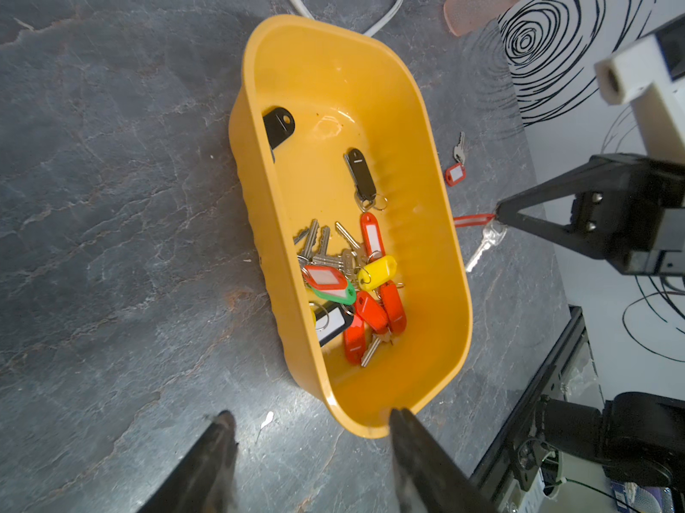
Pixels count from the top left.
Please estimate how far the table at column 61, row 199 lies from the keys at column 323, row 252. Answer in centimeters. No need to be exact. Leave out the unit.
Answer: 17
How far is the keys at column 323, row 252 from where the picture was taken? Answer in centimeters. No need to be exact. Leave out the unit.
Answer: 24
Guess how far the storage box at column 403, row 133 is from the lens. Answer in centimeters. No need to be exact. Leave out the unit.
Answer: 26
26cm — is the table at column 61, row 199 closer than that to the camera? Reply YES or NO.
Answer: YES
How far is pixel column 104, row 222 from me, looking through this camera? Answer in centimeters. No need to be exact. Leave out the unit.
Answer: 15
